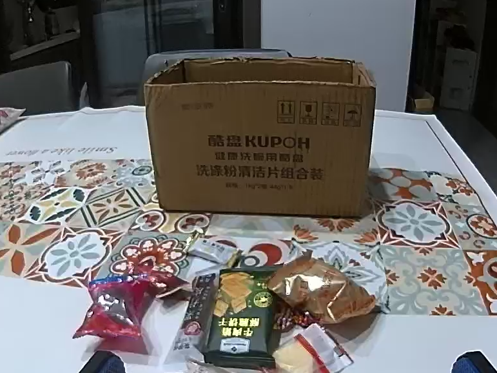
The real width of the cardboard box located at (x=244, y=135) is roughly 229 mm.
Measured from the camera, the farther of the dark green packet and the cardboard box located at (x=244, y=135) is the cardboard box.
